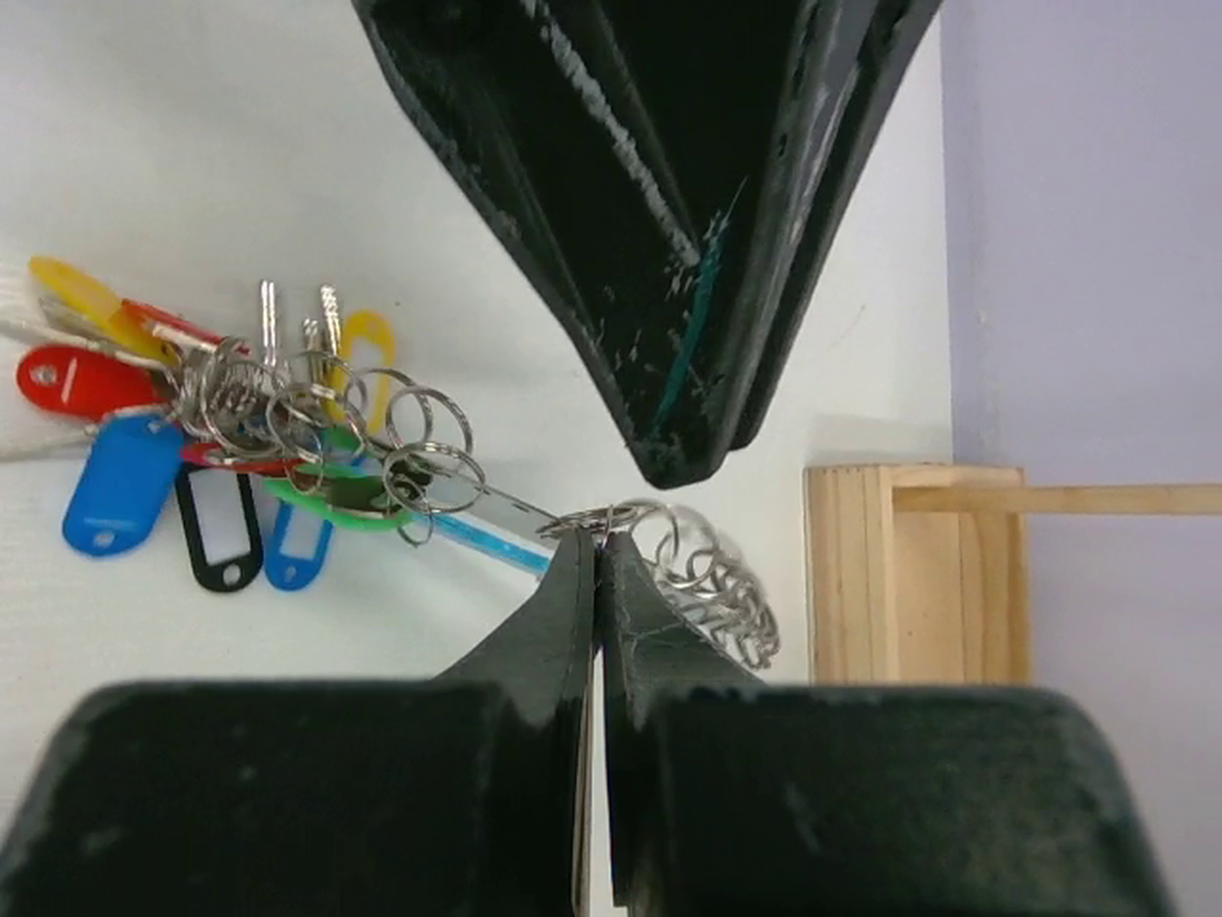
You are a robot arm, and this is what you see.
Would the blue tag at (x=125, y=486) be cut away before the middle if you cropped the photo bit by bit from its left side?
yes
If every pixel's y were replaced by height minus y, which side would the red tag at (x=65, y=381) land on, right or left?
left
